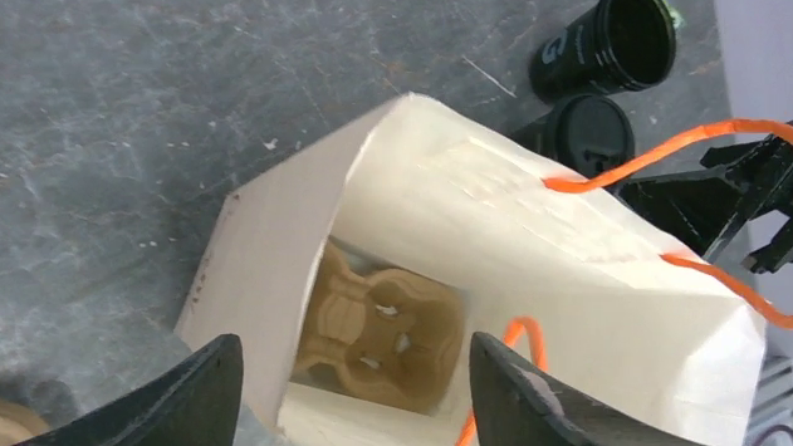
- Side of the black lid with respect to the end effector: left or right?
= right
- What side-to-side motion aligns the claw with the black cup at <608, 55>, in mm? Number only. Use signs: + is left.
= -208
- hmm, the brown pulp cup carrier at <383, 319>... left of my hand or right?
= right
